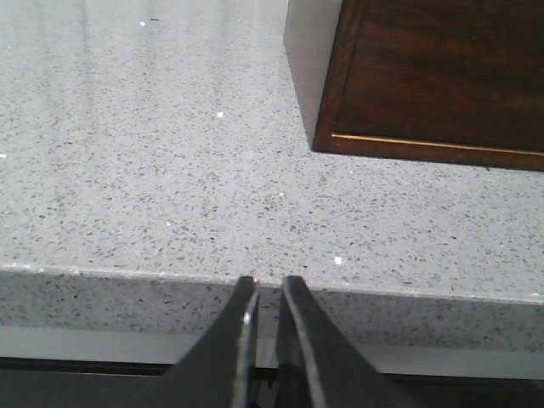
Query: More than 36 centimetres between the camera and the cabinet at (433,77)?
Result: no
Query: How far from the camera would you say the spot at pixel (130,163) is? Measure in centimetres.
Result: approx. 25.1 centimetres
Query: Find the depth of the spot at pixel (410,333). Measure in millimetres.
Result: approx. 202 millimetres
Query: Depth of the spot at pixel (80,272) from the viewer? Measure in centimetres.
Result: approx. 18.2 centimetres
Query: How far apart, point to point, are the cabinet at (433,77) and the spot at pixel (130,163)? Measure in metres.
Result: approx. 0.189 metres
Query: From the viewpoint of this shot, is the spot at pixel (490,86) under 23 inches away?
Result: yes
